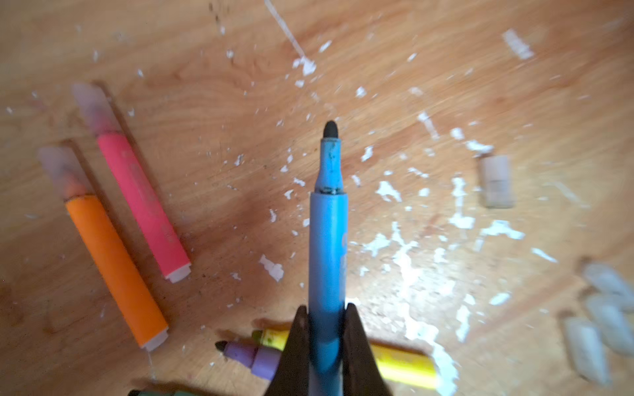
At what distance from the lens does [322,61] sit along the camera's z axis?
0.558 ft

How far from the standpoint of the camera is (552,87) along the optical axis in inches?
7.17

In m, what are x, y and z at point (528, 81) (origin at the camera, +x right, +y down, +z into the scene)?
(0.168, -0.084, 0.181)

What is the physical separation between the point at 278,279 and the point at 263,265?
0.014 meters

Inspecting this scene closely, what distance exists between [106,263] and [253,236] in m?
0.087

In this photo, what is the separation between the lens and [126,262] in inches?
5.55

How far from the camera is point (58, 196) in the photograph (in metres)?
0.150

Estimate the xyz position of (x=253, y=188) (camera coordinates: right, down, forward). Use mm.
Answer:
(-49, -1, 158)

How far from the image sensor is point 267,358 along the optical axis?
13.8cm

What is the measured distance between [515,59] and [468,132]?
0.074m

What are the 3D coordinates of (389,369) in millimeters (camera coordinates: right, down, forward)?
(42, 106, 140)

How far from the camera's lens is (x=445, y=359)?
0.156m

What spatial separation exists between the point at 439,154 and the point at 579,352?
16.4cm

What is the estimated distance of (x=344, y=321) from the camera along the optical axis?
80 millimetres

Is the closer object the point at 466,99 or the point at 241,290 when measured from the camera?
the point at 241,290

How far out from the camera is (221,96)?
6.39 inches

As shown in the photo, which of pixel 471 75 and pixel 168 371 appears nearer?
pixel 168 371

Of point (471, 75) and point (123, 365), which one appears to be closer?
point (123, 365)

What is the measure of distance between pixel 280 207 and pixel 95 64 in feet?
0.535

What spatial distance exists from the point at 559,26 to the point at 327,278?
0.278 metres

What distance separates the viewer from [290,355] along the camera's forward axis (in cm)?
6.3
